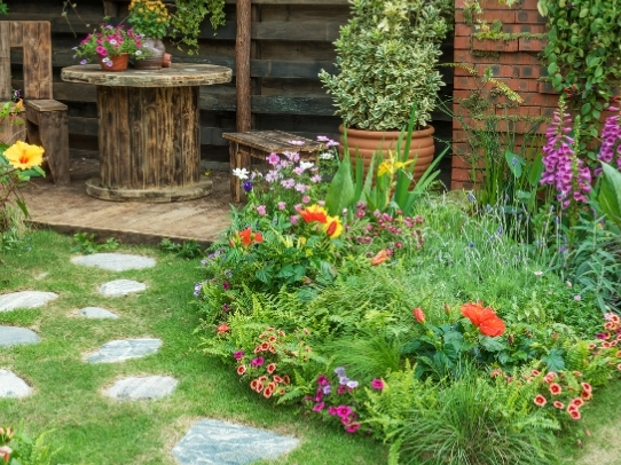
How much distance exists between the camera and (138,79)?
257 inches

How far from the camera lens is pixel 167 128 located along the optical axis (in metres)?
6.94

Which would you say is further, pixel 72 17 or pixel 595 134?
pixel 72 17

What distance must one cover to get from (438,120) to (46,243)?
2790 millimetres

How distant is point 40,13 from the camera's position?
28.0 feet

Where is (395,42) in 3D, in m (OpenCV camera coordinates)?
(0.54, -1.19, 6.46)

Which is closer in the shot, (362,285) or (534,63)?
(362,285)

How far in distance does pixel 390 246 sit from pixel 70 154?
15.2ft

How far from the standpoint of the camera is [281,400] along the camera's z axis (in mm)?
3813

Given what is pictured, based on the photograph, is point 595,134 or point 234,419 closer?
point 234,419

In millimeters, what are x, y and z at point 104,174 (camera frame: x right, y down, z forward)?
(-1388, -392, 7032)

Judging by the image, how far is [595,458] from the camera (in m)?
3.50

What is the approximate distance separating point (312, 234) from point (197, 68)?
2.82 metres

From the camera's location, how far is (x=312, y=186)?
207 inches

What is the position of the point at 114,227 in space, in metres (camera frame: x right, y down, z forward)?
(-1.17, -0.03, 6.21)

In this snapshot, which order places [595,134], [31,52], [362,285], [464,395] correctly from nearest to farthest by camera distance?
[464,395], [362,285], [595,134], [31,52]

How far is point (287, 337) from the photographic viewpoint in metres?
4.10

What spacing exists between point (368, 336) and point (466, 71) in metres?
3.06

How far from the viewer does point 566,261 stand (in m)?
4.65

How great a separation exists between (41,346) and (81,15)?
15.0 feet

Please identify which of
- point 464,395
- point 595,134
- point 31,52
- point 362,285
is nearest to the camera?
point 464,395

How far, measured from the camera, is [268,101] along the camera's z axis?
770 cm

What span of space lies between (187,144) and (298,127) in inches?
43.4
